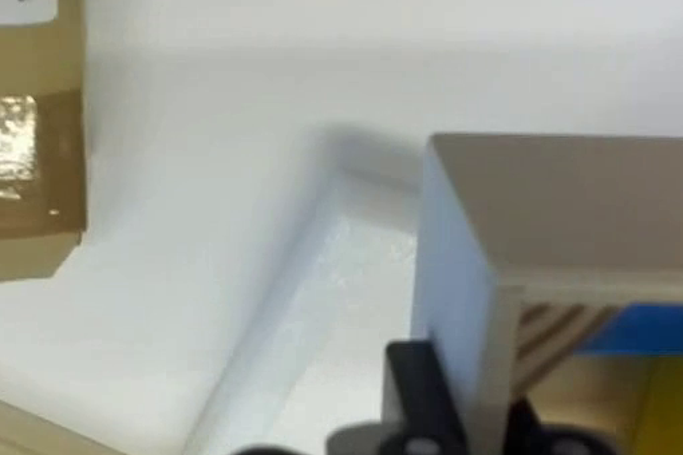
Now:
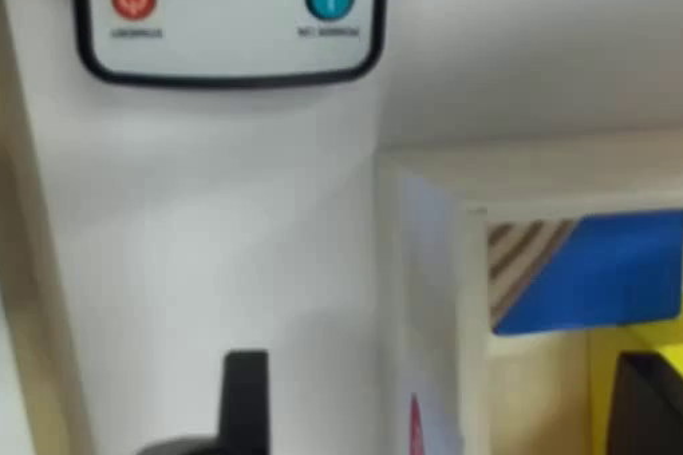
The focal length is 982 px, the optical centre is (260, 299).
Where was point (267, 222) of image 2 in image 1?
out of view
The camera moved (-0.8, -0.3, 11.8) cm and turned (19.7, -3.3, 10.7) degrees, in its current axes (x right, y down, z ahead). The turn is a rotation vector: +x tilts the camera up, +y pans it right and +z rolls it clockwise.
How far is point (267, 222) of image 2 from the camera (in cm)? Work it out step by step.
In image 1: out of view, so can't triangulate
Depth ~ 19.8 cm
